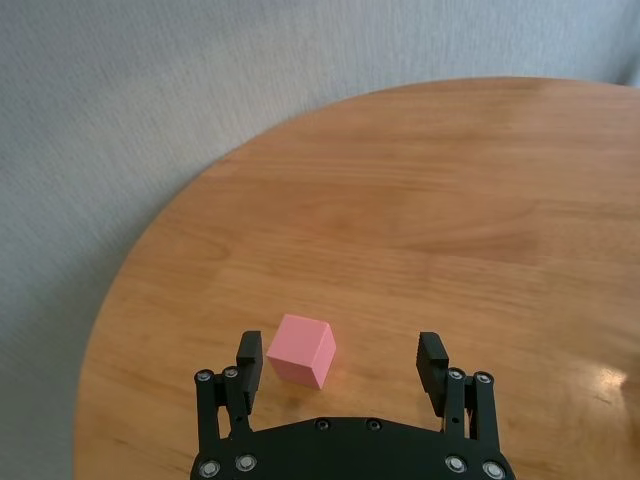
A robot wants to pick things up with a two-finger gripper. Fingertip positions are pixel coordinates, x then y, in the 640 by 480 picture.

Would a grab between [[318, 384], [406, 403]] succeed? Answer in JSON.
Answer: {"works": false, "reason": "finger_hits_object"}

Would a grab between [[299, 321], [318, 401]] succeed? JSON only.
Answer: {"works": true}

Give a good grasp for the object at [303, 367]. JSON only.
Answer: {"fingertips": [[253, 350], [360, 377]]}

